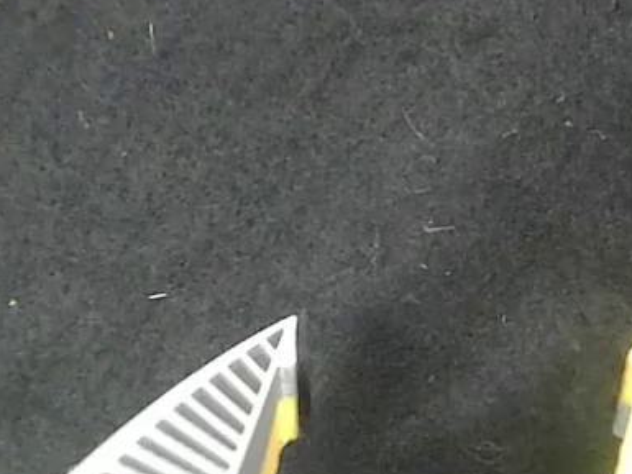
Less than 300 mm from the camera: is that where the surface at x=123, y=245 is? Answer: Yes
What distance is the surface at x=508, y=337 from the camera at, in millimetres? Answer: 146 mm
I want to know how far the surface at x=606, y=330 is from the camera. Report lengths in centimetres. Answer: 14.6 cm
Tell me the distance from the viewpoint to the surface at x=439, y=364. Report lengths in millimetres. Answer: 145 mm
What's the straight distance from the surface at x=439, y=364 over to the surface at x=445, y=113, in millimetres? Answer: 50 mm
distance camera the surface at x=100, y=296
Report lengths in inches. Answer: 5.8 in
